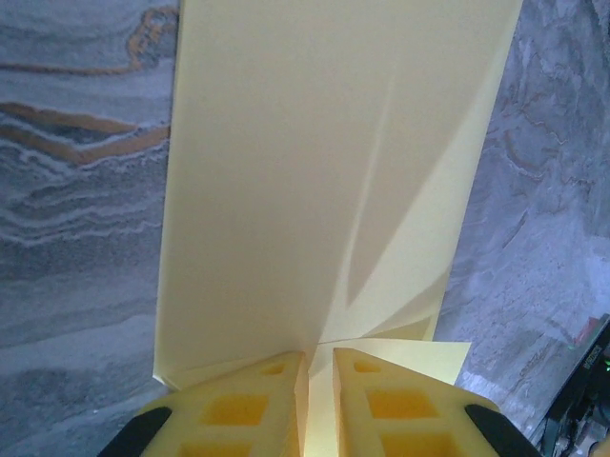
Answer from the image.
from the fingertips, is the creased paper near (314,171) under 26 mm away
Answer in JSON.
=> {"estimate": false}
